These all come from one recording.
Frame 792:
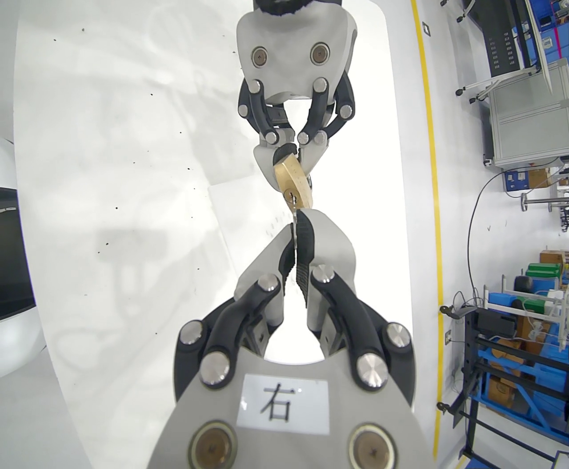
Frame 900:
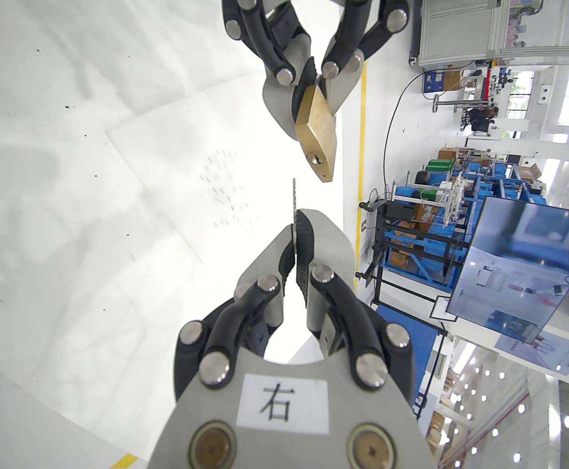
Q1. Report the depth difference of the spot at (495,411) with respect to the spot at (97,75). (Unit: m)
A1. 4.46

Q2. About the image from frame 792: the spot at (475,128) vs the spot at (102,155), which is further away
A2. spot at (475,128)

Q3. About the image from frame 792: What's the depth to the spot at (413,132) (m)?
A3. 1.69

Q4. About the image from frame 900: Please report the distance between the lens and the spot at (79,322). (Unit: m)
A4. 0.21

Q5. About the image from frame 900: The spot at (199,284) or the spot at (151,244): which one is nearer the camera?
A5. spot at (151,244)

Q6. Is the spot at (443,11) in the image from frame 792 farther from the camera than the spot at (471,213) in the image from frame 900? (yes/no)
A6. No.

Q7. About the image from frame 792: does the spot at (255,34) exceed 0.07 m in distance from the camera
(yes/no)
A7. Yes.

